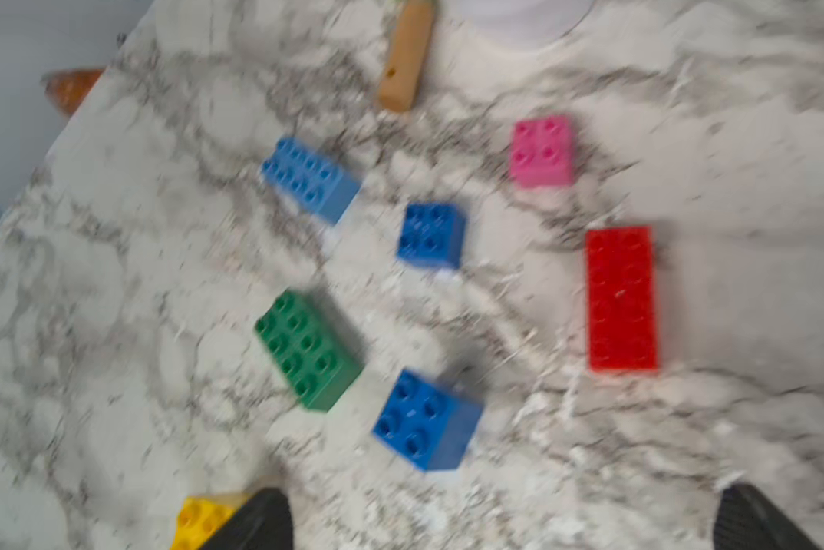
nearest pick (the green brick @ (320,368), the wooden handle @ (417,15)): The green brick.
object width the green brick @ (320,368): 3.5 centimeters.
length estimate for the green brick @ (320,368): 6.6 centimeters.
